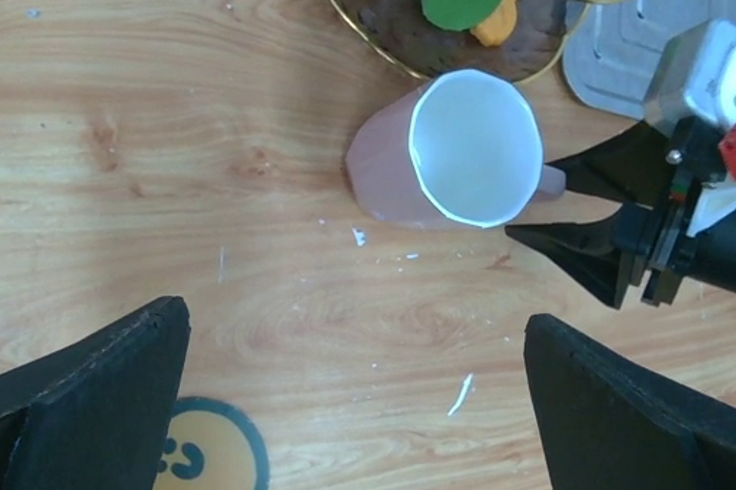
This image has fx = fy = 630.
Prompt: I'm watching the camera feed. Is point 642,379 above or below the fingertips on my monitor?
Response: Below

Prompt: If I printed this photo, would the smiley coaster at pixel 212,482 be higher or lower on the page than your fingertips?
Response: Lower

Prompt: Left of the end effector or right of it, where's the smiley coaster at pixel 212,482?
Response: Left

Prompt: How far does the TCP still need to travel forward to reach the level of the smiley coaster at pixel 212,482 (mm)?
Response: 46 millimeters

